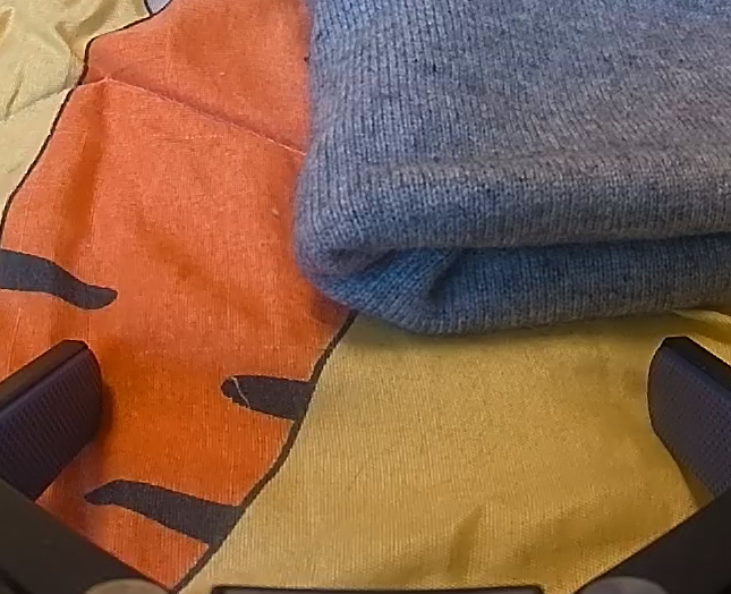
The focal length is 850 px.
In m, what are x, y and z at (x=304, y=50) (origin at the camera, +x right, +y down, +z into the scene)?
(-0.016, -0.063, 0.211)

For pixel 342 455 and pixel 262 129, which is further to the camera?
pixel 262 129

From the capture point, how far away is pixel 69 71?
8.23 inches

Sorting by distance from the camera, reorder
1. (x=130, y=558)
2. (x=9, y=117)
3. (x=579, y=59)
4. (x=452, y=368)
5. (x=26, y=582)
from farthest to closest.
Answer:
(x=9, y=117), (x=579, y=59), (x=452, y=368), (x=130, y=558), (x=26, y=582)

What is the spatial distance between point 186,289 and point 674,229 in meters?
0.093

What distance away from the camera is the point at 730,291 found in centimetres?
15.6

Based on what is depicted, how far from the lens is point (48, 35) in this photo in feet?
0.723

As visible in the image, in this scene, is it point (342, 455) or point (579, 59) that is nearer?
point (342, 455)

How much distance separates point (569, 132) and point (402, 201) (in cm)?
4.0

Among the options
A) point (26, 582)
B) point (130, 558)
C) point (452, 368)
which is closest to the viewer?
point (26, 582)

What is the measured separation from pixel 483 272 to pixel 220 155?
69mm

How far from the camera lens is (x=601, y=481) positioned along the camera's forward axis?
13.6cm

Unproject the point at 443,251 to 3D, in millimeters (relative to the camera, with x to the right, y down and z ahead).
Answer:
(14, -8, 151)

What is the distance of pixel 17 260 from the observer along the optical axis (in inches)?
6.55

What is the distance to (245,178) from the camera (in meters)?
0.181

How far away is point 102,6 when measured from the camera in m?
0.228

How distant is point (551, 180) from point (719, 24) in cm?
8.7

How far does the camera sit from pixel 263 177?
182 mm

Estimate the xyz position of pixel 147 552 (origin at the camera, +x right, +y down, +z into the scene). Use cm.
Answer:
(-3.4, 4.2, 12.9)

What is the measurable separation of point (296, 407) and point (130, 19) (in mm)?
137

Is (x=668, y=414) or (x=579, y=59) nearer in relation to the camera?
(x=668, y=414)

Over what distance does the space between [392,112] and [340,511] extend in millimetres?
72

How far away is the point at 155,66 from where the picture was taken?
20.8cm
